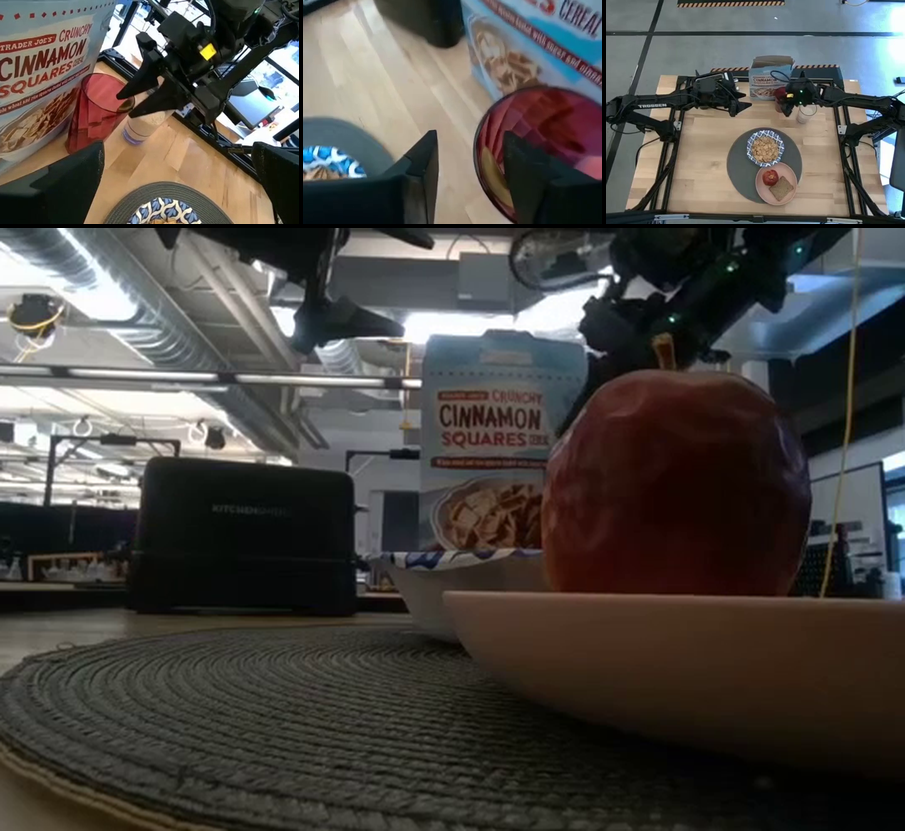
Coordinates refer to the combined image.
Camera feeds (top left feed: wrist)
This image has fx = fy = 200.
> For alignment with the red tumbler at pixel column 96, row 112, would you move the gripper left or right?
left
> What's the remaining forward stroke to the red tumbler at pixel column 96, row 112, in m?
approx. 0.182 m
